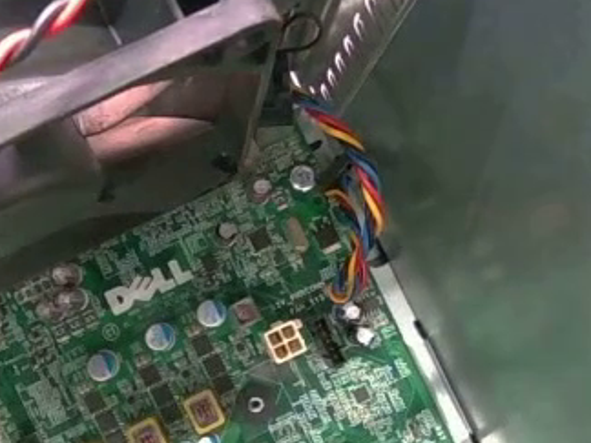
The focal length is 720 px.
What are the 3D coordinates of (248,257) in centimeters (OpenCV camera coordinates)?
(-1.4, 1.1, 22.1)

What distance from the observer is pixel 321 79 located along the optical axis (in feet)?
0.702

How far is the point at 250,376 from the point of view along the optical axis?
21.6cm

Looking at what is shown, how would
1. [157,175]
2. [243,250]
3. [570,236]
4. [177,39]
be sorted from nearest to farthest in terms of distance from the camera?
[177,39] < [570,236] < [157,175] < [243,250]

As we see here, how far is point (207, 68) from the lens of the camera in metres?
0.087

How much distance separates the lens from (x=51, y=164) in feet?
0.360

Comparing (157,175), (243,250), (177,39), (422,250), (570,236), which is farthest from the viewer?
(243,250)

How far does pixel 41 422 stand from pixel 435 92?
0.145 meters

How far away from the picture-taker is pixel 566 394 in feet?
0.505

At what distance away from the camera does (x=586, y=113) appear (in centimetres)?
10.8

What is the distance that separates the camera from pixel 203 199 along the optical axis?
0.724ft

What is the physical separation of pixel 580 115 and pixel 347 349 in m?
0.126

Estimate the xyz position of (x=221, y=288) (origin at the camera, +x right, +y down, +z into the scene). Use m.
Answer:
(-0.023, 0.021, 0.219)

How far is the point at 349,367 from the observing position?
22.0cm

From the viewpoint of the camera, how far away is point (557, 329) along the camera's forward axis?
14.6 centimetres

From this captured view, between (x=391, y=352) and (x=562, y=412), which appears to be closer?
(x=562, y=412)

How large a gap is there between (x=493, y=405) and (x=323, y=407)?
0.049 meters

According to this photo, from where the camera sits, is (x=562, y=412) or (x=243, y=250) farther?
(x=243, y=250)

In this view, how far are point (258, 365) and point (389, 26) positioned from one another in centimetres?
10.7

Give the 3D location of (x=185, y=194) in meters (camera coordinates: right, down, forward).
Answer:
(-0.025, -0.006, 0.165)

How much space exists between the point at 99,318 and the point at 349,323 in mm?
76

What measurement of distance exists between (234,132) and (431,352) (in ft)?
0.398

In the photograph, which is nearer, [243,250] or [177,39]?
[177,39]
